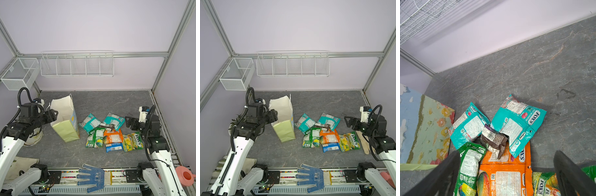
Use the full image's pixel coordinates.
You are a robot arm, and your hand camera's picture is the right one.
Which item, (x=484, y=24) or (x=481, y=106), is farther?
(x=484, y=24)

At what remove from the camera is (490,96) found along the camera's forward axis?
0.460 m

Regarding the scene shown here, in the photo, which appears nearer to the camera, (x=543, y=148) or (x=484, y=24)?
(x=543, y=148)

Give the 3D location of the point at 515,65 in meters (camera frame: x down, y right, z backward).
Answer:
(-0.132, 0.079, -0.466)

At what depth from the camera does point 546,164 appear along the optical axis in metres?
0.262

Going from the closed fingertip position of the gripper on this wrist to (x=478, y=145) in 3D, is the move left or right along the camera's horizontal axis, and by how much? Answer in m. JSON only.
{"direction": "left", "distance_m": 0.063}

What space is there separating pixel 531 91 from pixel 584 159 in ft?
0.710

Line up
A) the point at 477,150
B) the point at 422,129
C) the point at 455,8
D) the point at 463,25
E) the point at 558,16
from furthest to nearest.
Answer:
the point at 463,25 > the point at 455,8 > the point at 558,16 > the point at 422,129 > the point at 477,150

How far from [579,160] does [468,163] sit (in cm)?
28.0

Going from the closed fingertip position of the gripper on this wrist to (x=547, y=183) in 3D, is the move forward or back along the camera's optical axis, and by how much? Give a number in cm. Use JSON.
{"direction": "forward", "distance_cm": 12.8}

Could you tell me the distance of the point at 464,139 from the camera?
388 mm

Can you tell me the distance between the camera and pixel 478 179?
30.3 cm

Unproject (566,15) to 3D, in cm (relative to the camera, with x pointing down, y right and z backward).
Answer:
(-31.6, 28.5, -42.0)

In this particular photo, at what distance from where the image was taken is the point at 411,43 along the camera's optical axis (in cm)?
70.2

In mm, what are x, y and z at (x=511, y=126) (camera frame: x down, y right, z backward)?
(69, 38, -292)

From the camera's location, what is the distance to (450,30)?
58.2 cm

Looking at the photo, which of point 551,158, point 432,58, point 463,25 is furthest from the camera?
point 432,58

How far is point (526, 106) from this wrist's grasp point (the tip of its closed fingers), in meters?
0.224

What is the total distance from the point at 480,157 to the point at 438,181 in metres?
0.266

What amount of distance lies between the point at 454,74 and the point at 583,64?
2.202 ft

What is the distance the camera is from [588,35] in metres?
0.349

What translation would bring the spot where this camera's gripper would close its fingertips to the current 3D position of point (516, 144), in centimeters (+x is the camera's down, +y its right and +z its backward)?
(6.1, 4.2, -18.4)

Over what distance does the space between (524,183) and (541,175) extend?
0.136ft

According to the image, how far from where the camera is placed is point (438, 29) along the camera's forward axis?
1.931 feet

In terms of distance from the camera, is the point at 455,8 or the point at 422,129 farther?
the point at 455,8

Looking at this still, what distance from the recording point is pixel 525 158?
276 mm

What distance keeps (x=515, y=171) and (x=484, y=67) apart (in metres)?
0.455
